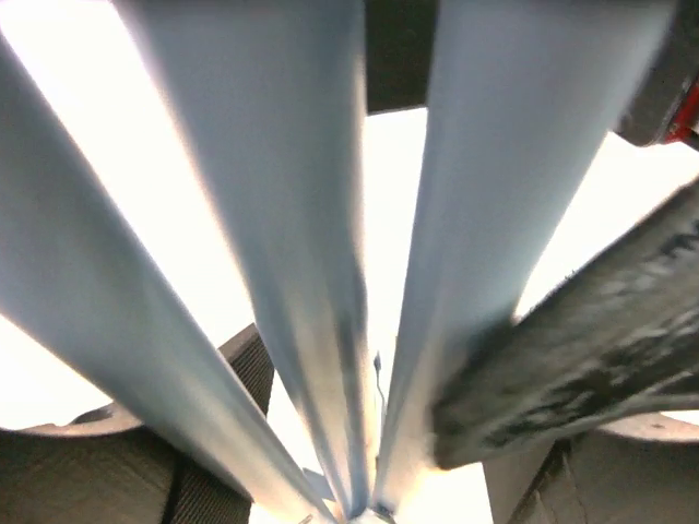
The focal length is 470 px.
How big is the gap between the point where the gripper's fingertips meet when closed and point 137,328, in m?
0.10

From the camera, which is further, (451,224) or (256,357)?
(256,357)

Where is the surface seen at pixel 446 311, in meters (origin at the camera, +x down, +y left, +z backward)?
(0.006, -0.012, -0.059)

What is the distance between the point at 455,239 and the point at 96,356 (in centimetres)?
4.5

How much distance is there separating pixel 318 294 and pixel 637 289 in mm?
38

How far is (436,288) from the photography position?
57mm

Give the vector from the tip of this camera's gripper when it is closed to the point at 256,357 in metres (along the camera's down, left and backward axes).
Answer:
(0.005, 0.031, 0.026)

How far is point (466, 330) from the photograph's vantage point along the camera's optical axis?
6.0 cm

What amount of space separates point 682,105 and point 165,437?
11.4 cm

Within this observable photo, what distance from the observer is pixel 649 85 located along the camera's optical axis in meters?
0.10

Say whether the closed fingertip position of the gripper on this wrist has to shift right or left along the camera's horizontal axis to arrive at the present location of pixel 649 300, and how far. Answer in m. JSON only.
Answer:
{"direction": "right", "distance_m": 0.021}

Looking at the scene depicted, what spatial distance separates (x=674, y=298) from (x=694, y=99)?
7.4 centimetres

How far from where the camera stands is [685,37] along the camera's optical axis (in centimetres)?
8.7

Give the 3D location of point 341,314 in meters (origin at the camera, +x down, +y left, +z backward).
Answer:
(0.008, 0.001, -0.070)

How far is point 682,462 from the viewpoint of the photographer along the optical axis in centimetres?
4.8

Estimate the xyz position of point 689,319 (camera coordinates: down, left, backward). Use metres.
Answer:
(0.006, -0.035, -0.047)

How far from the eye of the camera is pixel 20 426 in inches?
12.45

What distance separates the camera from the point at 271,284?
0.06 meters

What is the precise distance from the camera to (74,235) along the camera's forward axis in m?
0.05

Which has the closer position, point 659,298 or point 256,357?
point 659,298

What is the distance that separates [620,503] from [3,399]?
386 millimetres

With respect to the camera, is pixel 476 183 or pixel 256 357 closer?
pixel 476 183

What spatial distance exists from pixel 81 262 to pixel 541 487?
0.279 ft

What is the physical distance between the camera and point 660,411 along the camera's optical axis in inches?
2.53
